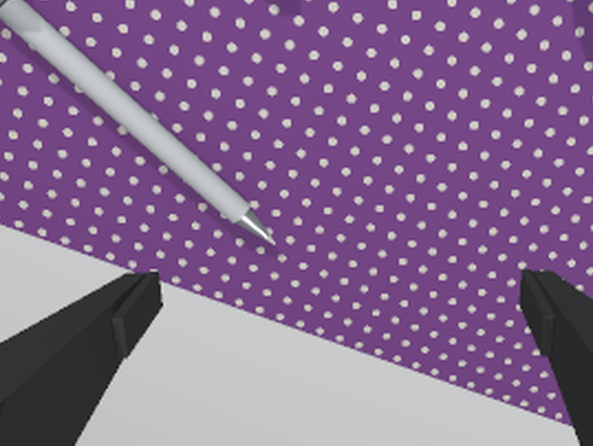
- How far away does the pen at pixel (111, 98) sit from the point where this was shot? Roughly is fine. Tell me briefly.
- It's about 254 millimeters away.
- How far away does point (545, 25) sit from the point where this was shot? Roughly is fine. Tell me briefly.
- The camera is 227 millimeters from point (545, 25).
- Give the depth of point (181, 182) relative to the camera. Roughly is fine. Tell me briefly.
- 277 millimeters or so.
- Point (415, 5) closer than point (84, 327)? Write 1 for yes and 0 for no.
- 0
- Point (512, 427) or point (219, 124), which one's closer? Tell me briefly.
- Should be point (219, 124).
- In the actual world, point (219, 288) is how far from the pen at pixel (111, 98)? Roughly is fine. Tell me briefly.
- ~97 millimeters
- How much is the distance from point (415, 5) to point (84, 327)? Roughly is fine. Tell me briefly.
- Around 168 millimeters, point to point.
